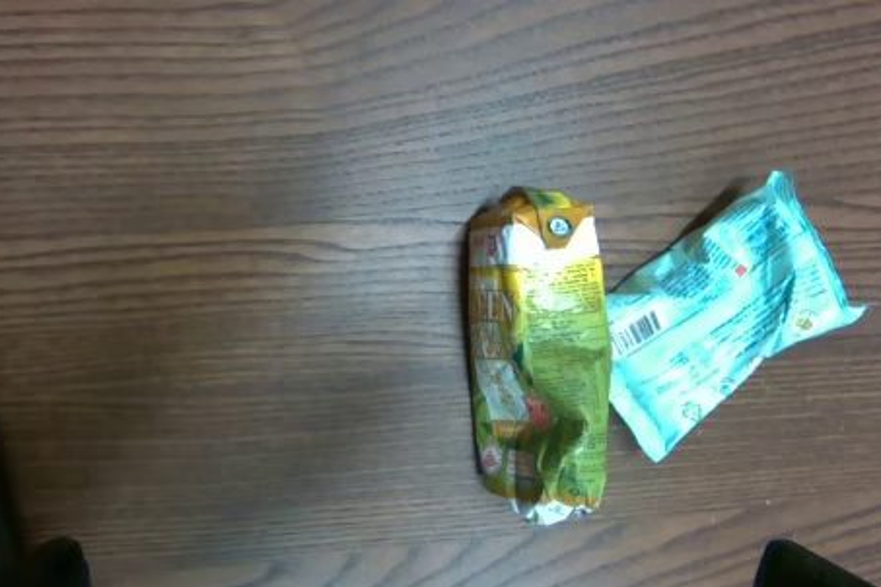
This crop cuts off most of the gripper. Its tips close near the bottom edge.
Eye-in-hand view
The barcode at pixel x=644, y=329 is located 23 centimeters from the end effector's fingertips.
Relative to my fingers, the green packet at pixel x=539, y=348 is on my right.
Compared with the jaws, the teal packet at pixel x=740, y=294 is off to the right.
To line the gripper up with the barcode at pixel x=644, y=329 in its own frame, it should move 11 centimeters to the right and 5 centimeters down.
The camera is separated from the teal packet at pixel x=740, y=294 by 30 centimeters.
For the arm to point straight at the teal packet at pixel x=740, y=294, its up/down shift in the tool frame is 3 centimeters down.
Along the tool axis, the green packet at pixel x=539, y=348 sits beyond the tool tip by 16 centimeters.
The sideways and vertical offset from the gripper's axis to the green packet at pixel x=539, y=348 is 5 centimeters to the right and 4 centimeters down.
